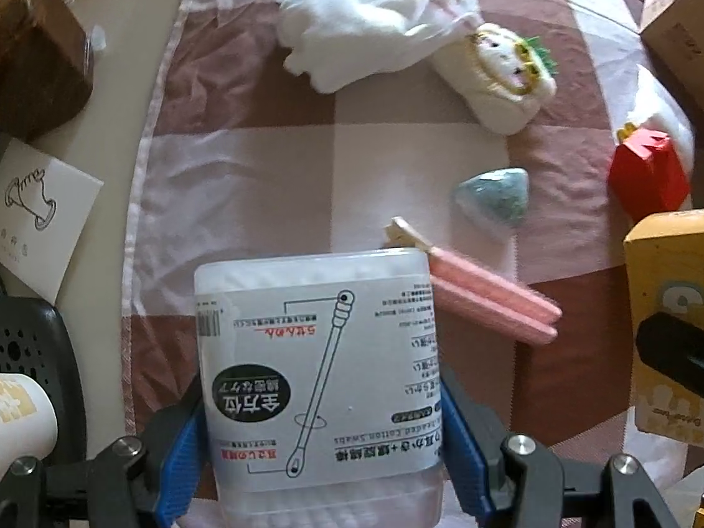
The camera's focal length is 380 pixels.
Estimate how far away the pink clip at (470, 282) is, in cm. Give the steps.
Real size ~ 2.8 cm
Edges: (454, 314), (480, 264)
Size in the image = sqrt((480 - 454)**2 + (314 - 264)**2) = 56 px
Distance from the camera = focal length * real size / size in the image = 380 * 2.8 / 56 = 19.0 cm
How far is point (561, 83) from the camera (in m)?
0.202
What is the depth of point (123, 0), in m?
0.218
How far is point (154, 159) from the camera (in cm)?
20.7
